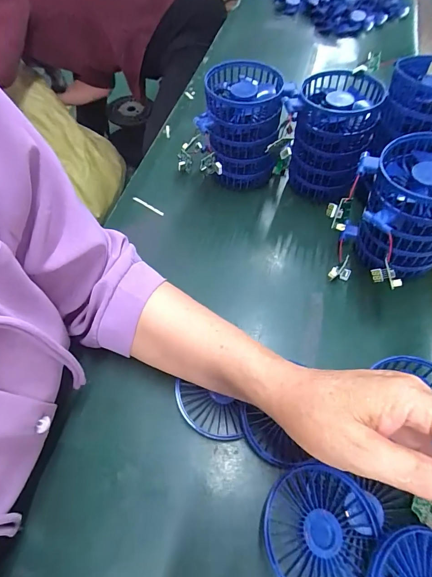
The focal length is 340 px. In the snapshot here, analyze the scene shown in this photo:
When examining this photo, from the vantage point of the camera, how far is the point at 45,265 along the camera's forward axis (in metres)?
0.24

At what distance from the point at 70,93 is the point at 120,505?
124.1 centimetres

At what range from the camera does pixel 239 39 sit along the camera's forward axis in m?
0.72

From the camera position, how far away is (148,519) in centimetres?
28.2

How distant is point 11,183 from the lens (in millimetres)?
194

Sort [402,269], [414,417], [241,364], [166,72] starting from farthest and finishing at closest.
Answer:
[166,72]
[402,269]
[241,364]
[414,417]

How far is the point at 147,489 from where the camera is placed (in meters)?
0.29

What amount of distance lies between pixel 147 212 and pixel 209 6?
64.4 centimetres

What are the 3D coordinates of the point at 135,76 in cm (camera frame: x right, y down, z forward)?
(-25.1, -65.7, 104.9)

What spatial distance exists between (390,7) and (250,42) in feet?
1.02

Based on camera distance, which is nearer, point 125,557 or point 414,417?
point 414,417

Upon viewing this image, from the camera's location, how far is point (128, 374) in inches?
13.19

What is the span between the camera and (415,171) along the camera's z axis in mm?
313

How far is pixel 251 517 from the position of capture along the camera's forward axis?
0.28 m

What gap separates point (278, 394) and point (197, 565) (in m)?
0.16

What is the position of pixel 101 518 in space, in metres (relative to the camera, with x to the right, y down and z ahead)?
(-0.093, 0.186, 0.282)

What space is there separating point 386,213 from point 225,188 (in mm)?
219

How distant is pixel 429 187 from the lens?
306 millimetres

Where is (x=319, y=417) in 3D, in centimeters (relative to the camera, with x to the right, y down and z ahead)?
(6.0, 7.5, 20.2)

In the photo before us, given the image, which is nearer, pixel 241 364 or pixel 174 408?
pixel 241 364

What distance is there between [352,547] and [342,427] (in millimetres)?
131

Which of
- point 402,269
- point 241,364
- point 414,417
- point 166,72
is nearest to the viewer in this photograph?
point 414,417

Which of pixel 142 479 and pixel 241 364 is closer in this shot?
pixel 241 364
